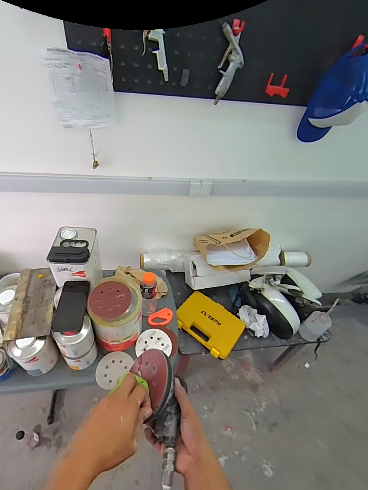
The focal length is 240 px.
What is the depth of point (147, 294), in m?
0.82
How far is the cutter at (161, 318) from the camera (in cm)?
89.9
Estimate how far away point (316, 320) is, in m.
0.96
